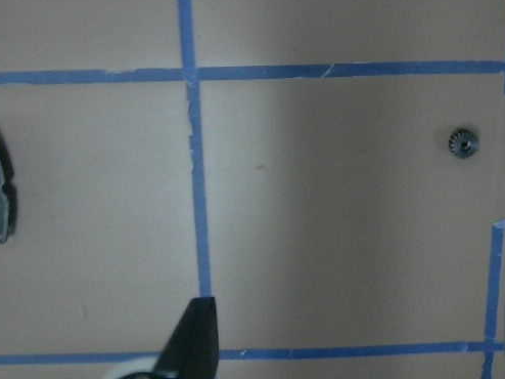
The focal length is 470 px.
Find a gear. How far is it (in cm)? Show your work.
Position in the image: (464, 142)
Opposite edges: (453, 132), (474, 153)
Apparent size = √((474 − 453)² + (153 − 132)²) = 30 px
Real size ≈ 2.3 cm
Depth = focal length × real size / apparent size = 470 × 2.3 / 30 = 36.0 cm
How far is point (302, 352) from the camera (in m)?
0.41
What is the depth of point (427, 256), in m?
0.39
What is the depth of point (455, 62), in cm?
35.7
